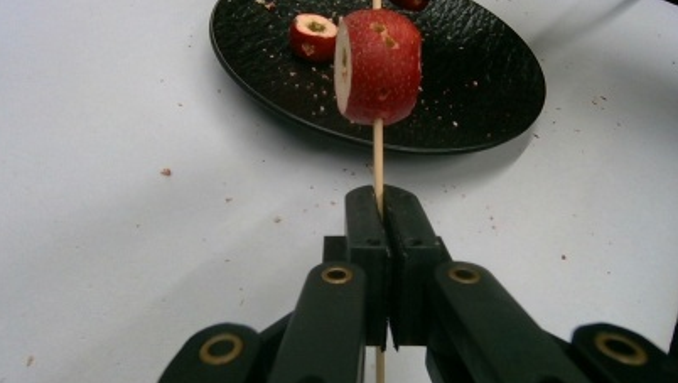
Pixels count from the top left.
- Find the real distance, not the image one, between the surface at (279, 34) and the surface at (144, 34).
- 8.5 centimeters.
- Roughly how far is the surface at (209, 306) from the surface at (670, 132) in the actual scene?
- 31.7 centimeters.
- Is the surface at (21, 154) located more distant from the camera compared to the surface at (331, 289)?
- Yes.
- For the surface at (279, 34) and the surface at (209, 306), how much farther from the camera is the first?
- 10.1 centimeters.
